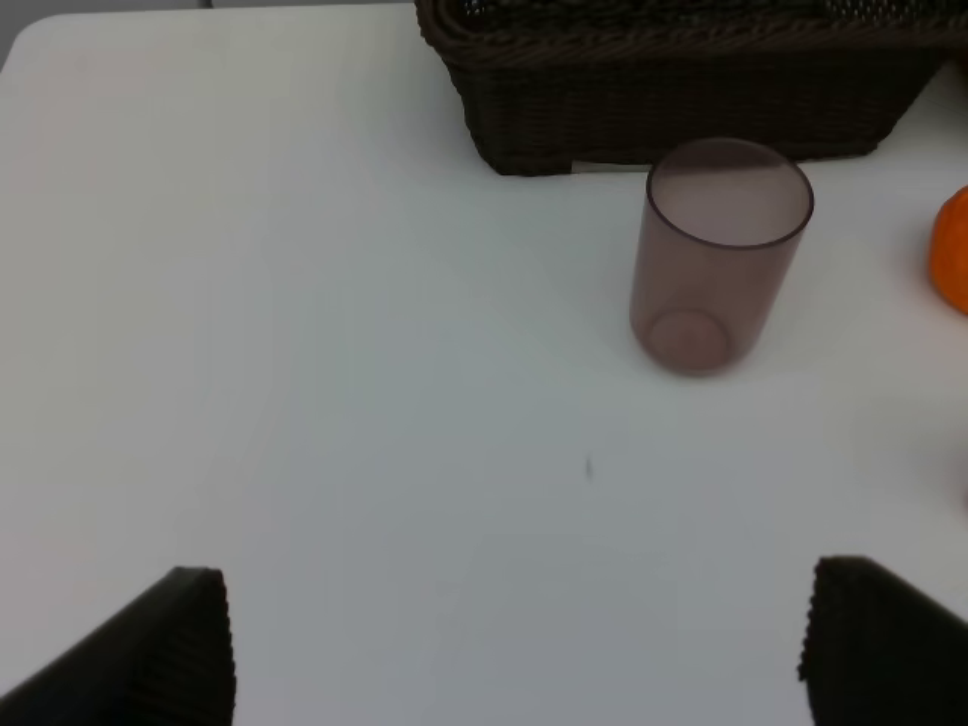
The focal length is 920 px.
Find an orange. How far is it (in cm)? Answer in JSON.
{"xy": [953, 250], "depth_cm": 46.4}
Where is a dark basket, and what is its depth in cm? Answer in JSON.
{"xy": [681, 91], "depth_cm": 48.2}
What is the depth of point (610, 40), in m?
0.440
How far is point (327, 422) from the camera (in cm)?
43.7
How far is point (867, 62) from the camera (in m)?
0.464
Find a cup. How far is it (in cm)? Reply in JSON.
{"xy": [719, 254], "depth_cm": 37.4}
